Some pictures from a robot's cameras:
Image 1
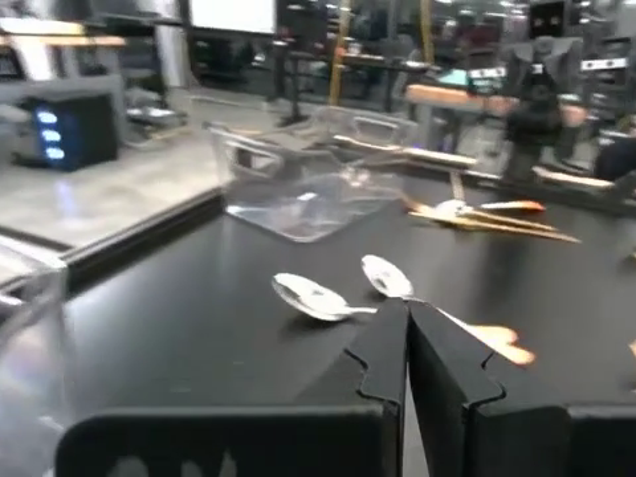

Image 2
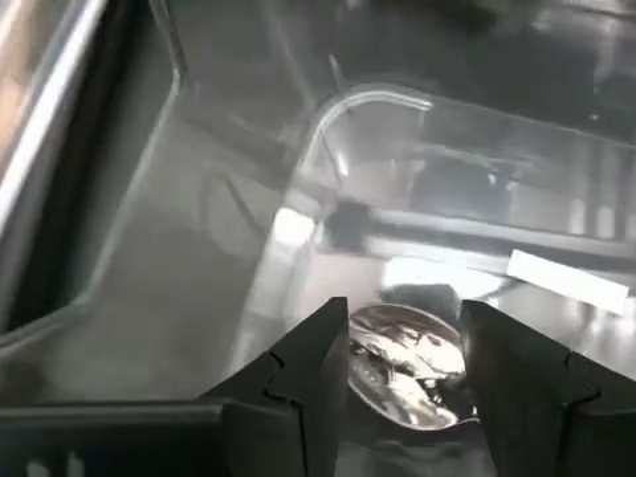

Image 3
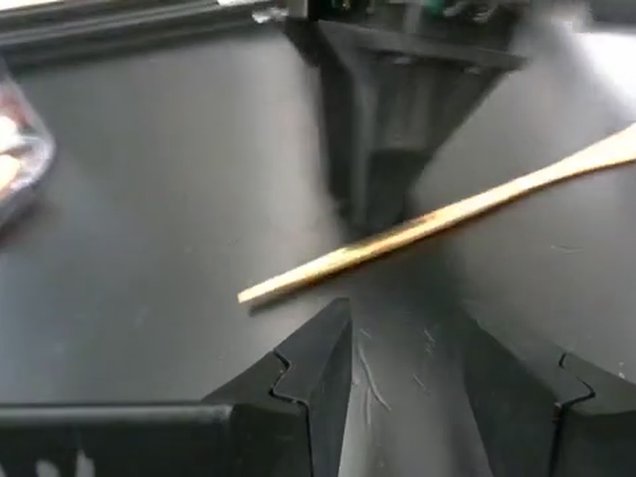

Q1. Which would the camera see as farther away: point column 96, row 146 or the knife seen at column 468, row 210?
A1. My answer is point column 96, row 146.

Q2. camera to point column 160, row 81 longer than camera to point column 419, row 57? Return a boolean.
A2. True

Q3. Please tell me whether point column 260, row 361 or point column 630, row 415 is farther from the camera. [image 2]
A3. That's point column 260, row 361.

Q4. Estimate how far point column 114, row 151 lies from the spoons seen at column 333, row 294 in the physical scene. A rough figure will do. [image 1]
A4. About 11 feet.

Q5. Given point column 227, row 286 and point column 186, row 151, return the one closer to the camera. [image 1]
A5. The closer one is point column 227, row 286.

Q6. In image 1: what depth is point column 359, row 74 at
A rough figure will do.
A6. That's 14 feet.

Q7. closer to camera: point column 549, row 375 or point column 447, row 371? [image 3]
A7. Point column 549, row 375 sits closer.

